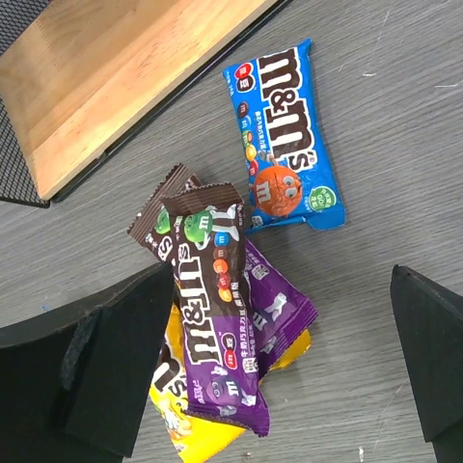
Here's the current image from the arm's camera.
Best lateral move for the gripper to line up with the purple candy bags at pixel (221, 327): left.
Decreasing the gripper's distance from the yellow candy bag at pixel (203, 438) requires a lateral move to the left.
